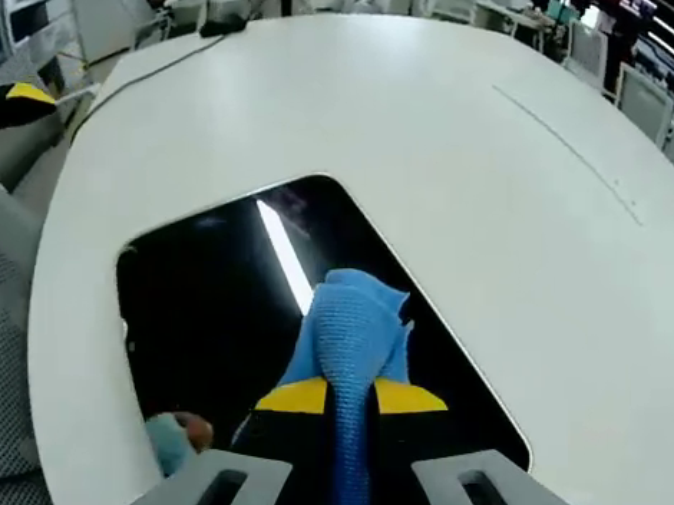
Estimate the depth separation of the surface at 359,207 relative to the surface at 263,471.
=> approx. 13.1 centimeters
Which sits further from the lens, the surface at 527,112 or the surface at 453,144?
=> the surface at 527,112
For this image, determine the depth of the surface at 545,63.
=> approx. 60.0 centimeters
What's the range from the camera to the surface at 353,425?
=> approx. 8.9 centimeters
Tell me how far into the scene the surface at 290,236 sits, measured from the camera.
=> approx. 17.1 centimeters
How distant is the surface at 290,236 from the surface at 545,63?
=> approx. 93.9 centimeters
